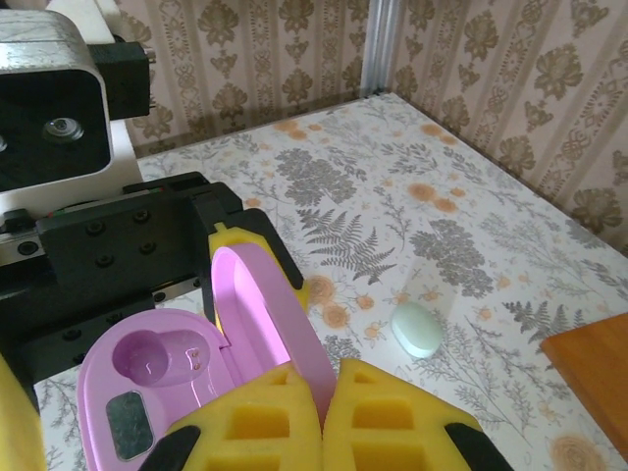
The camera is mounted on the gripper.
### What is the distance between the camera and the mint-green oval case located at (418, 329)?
0.391 m.

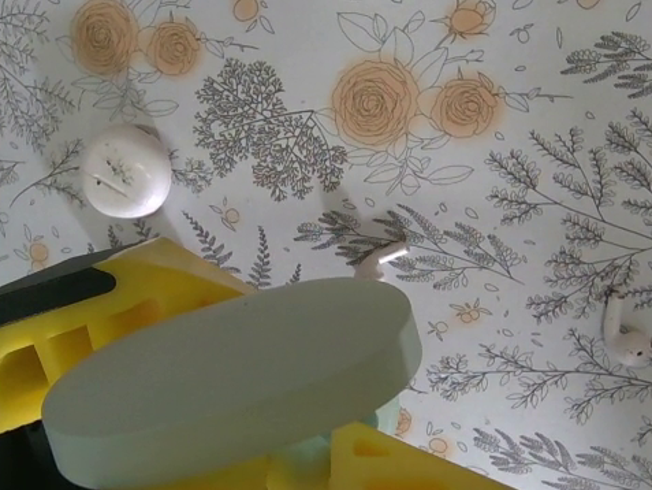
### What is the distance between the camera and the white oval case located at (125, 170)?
0.262 m.

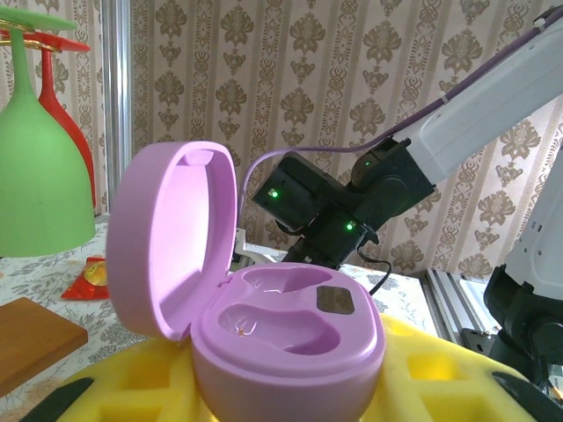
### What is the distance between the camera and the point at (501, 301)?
0.399 m.

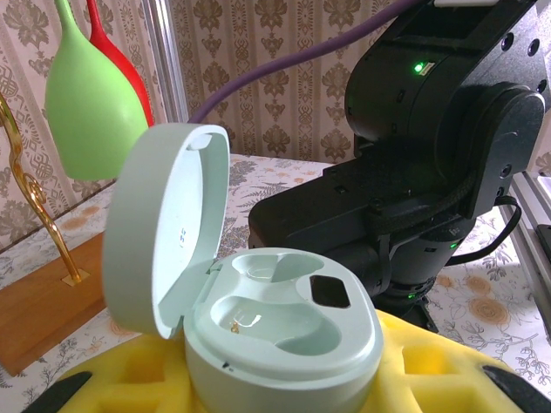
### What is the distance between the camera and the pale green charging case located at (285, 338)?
0.064 m.

